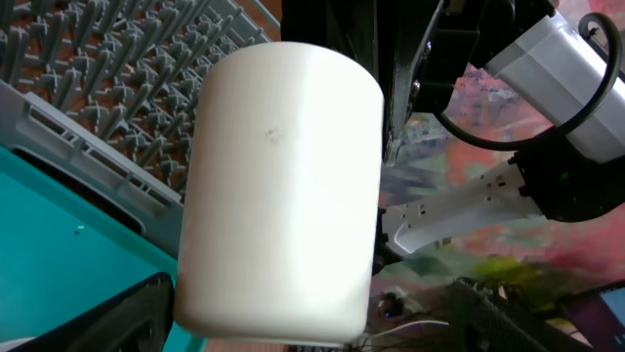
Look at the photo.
**how far is the point at 444,263 from the point at 572,319 in real life**
46.0 cm

**Please tell me the depth of the point at 264,176 as seen from the camera.**
8.4 cm

**Can you tell me whether the point at 334,70 or the point at 128,218 is closer to the camera?**
the point at 334,70

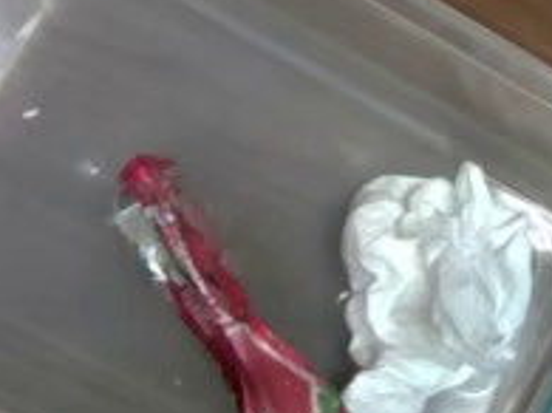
**how far is the point at 273,188 from the point at 513,202 in real life**
10.3 cm

**Please tell me the depth of the point at 513,202 as seen from the camera.**
39.6 cm

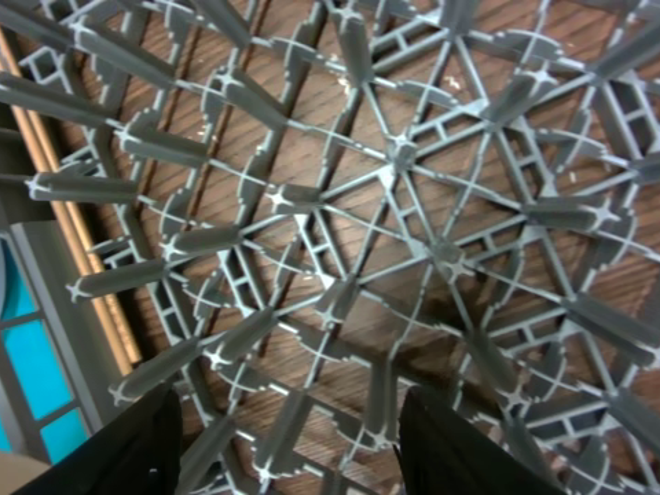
**how far is the point at 212,239 from the point at 107,363 in real life**
11.3 cm

**Please tell me the depth of the point at 341,370 as seen from the camera.**
26.9 cm

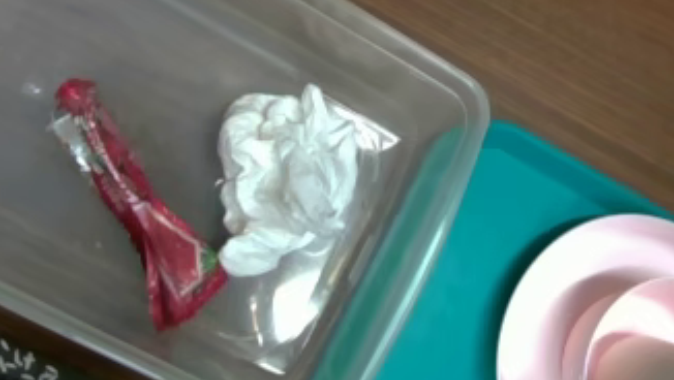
**how far is the point at 69,186 from the point at 271,110 in real life**
12.1 cm

**Please tell me the depth of the point at 197,211 as seen from the camera.**
38.6 cm

